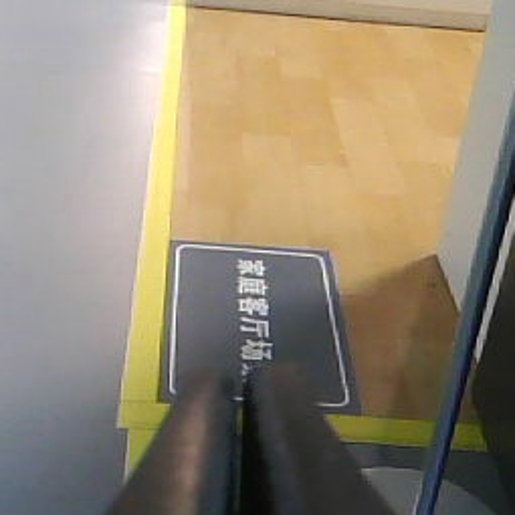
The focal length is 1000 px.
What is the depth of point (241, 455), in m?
0.102
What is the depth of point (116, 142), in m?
2.260
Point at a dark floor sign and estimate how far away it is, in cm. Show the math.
Position in the image: (251, 310)
Edge pixels: (167, 319), (344, 331)
Span in the image = √((344 − 167)² + (331 − 319)²) = 177 px
Actual span ≈ 30.2 cm
Distance from the camera = focal length × actual span ÷ span in the image = 1000 × 30.2 ÷ 177 = 170.6 cm
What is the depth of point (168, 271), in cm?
181.1
